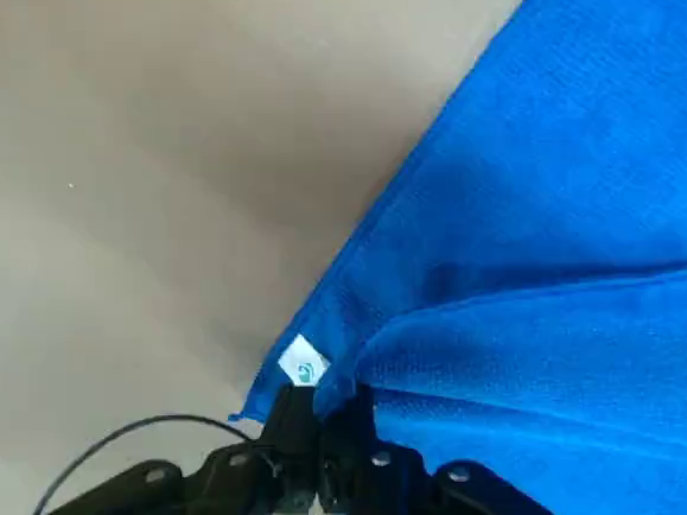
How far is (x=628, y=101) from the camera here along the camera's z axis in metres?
0.149

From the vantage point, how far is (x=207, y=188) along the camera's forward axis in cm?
19.6

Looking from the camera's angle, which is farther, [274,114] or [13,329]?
[13,329]

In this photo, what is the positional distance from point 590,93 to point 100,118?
0.190 metres

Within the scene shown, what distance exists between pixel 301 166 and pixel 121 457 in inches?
8.24

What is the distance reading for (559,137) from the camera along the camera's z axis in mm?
157

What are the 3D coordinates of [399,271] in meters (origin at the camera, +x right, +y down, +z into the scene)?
(0.023, 0.006, 0.188)

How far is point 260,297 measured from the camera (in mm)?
210

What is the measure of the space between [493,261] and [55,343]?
0.752ft

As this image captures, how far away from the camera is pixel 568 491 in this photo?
0.671 feet

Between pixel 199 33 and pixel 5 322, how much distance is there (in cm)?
19.1

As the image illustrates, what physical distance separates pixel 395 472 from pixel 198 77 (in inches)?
6.23

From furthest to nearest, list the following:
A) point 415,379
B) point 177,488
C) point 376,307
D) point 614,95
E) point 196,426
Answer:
1. point 196,426
2. point 376,307
3. point 415,379
4. point 614,95
5. point 177,488

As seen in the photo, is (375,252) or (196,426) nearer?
(375,252)

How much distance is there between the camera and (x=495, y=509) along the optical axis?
87 mm

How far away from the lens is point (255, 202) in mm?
194

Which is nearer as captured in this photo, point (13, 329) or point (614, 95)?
point (614, 95)

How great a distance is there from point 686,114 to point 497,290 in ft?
0.282

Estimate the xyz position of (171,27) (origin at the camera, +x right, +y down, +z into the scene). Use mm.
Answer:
(-65, -87, 176)

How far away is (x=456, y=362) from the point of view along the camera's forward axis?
0.579 ft

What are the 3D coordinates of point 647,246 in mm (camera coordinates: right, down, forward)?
(111, -4, 163)

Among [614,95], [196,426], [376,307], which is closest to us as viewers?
[614,95]

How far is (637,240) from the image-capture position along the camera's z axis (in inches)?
6.43
